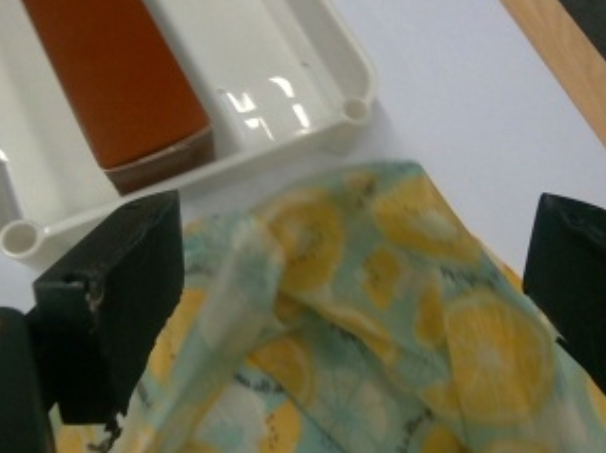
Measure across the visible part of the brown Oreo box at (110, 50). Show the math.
Real size: about 4.7 cm
Edges: (58, 74), (158, 28)
Apparent size = sqrt((158 - 58)^2 + (74 - 28)^2) = 110 px
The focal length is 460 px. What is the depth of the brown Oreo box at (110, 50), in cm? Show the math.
Distance = focal length * real size / apparent size = 460 * 4.7 / 110 = 19.7 cm
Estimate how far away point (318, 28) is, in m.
0.271
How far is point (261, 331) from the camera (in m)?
0.156
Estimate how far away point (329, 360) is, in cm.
22.0
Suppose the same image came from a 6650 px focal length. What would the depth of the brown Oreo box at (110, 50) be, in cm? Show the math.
Distance = focal length * real size / apparent size = 6650 * 4.7 / 110 = 284.1 cm
